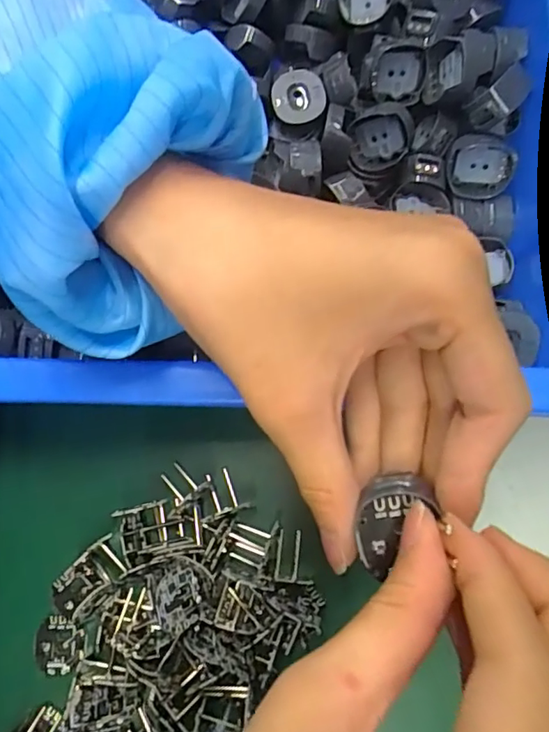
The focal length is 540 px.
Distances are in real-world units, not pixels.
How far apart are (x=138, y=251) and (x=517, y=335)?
0.511ft

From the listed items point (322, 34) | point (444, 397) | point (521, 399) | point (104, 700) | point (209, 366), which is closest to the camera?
point (521, 399)

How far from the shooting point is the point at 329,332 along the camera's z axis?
0.431 feet

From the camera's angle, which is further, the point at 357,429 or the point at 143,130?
the point at 357,429

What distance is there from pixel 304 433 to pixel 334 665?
0.178ft

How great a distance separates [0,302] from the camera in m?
0.23

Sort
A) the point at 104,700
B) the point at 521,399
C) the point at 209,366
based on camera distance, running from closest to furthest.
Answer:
the point at 521,399
the point at 209,366
the point at 104,700

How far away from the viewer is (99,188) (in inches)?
5.14

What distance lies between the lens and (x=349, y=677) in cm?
11.9

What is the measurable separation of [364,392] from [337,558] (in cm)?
4.9

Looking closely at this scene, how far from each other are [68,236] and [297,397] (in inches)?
2.70

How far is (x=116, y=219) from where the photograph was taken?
143 millimetres

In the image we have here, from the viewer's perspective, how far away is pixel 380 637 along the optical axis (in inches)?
4.85

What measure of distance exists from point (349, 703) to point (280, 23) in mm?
283

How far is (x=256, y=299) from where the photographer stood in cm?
13.2

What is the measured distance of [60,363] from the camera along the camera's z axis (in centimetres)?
19.4

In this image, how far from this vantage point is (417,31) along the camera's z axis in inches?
9.58

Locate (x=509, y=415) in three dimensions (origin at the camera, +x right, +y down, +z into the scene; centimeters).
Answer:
(5.7, 1.2, 13.1)

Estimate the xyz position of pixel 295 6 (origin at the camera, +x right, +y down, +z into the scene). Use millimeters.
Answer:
(10, -171, 257)

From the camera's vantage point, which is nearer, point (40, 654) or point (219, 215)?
point (219, 215)

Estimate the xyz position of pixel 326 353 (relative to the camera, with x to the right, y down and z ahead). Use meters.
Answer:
(0.013, -0.003, 0.134)

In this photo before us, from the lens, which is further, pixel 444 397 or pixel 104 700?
pixel 104 700

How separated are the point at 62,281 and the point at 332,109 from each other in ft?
0.53
